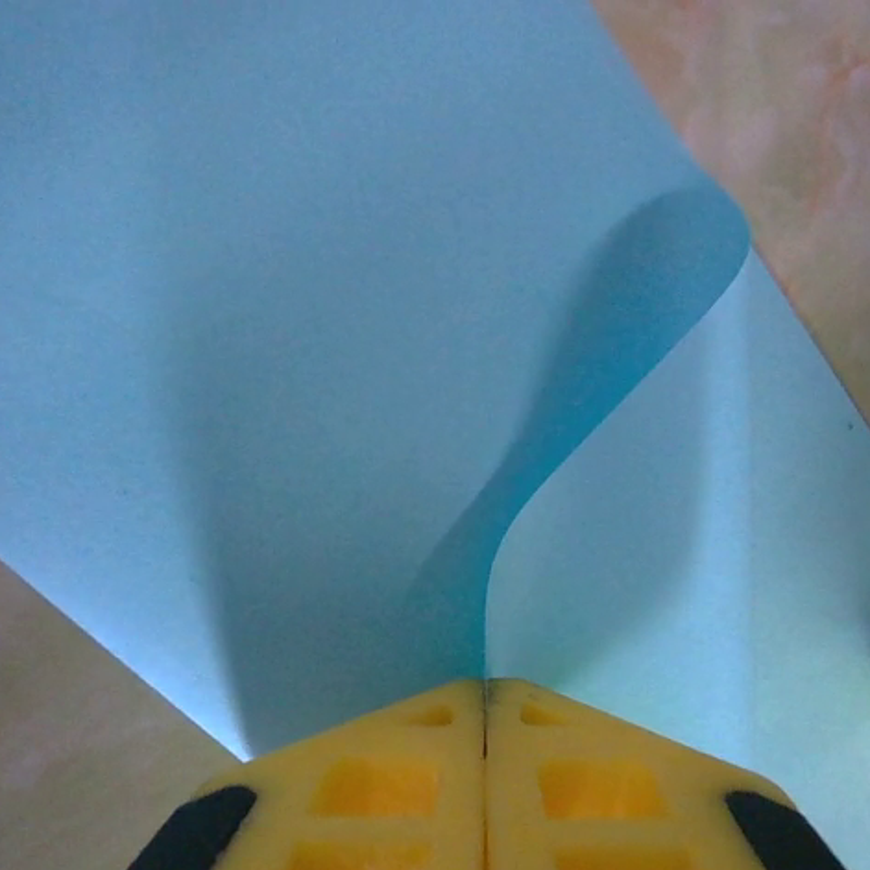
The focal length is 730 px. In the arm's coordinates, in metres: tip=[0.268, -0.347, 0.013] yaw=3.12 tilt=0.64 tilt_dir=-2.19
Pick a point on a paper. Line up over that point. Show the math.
Paper: at (270, 287)
Where the gripper would land: (484, 667)
Offset right in the image ≈ -0.028 m
Offset up in the image ≈ 0.048 m
Image right, in the arm's axes = (cos(yaw), sin(yaw)) = (cos(3.12), sin(3.12)) = (-1.000, 0.022)
Image up, in the arm's axes = (-sin(yaw), cos(yaw)) = (-0.022, -1.000)
Move = offset right × image right + offset up × image up = -0.028 × (-1.000, 0.022) + 0.048 × (-0.022, -1.000) = (0.027, -0.049) m
Target = tip + move = (0.268, -0.347) + (0.027, -0.049) = (0.295, -0.396) m
Distance to move = √(0.027² + (-0.049)²) = 0.056 m
Lined up before moving (within 0.02 m)? 0.056 ≥ 0.02, so no
